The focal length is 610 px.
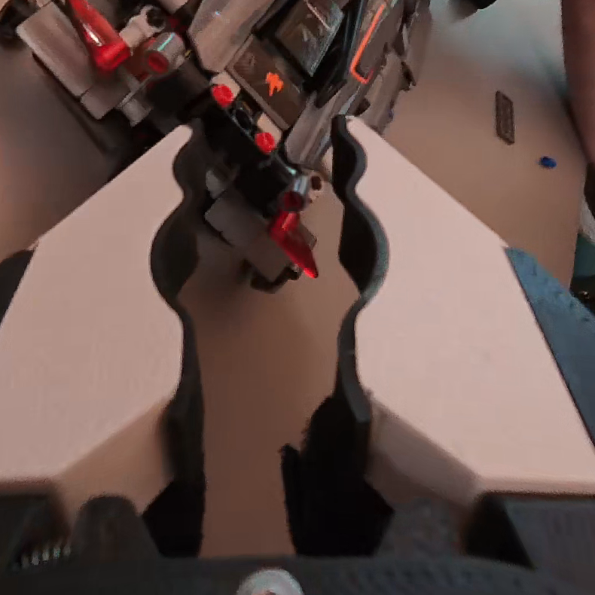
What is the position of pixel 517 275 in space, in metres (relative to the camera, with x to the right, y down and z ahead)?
(0.032, -0.004, 0.091)

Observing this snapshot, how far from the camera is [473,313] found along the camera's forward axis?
85mm

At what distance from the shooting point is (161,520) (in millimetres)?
194

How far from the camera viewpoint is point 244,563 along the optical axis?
0.057 metres

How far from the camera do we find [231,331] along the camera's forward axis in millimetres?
220

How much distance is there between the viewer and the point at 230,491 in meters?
0.213

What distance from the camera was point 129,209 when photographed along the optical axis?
10.0 centimetres

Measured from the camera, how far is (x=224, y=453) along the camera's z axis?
0.212 metres

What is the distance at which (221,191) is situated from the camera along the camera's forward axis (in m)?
0.167

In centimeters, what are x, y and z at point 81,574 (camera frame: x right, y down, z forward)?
(-1.8, 2.2, 5.6)

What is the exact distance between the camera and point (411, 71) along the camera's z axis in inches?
8.61

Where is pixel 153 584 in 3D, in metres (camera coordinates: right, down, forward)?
(-0.012, 0.023, 0.055)
